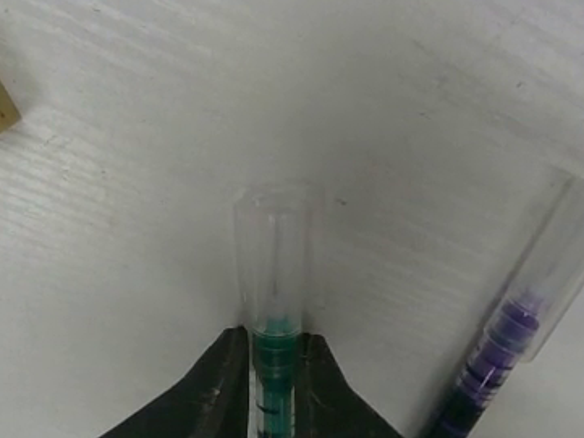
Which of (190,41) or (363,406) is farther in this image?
(190,41)

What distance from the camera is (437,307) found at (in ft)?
0.469

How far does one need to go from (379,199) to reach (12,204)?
0.077m

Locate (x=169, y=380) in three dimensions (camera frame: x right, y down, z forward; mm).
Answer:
(-30, 39, 151)

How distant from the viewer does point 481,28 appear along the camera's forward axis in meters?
0.121

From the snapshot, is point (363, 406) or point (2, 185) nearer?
point (363, 406)

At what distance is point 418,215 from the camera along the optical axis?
5.30 inches

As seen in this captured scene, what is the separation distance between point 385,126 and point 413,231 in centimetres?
2.4

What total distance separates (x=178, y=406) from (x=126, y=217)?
0.053 m

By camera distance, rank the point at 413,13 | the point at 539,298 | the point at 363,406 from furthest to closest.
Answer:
the point at 539,298 → the point at 413,13 → the point at 363,406

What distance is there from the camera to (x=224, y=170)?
131mm

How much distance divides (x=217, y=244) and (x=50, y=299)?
0.041 meters

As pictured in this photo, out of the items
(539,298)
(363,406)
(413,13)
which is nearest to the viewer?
(363,406)

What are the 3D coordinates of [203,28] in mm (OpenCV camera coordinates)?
(-17, -35, 121)

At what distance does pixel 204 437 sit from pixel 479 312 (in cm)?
8.1

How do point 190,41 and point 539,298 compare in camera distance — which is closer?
point 190,41

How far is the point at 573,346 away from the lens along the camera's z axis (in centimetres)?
14.7

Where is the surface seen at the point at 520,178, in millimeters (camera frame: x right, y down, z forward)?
(47, -8, 131)

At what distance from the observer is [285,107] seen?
126 mm

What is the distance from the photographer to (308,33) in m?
0.121

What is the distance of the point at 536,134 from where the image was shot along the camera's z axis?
12.8cm

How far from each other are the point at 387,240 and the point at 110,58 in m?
0.067

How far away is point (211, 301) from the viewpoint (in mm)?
143
